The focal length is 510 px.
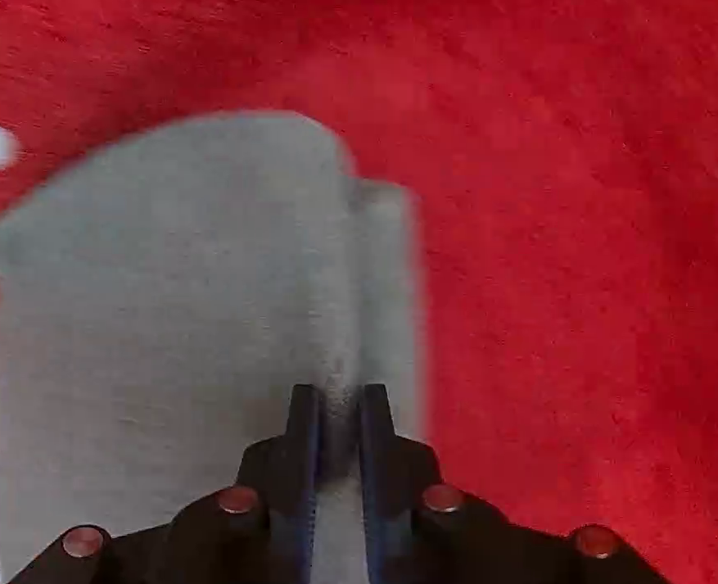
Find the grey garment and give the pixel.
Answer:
[169, 291]

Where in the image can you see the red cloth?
(635, 86)

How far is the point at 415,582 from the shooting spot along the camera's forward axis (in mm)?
73

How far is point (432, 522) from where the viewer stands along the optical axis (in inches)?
2.99

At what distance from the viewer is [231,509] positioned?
7.8 centimetres

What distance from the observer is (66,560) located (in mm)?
63
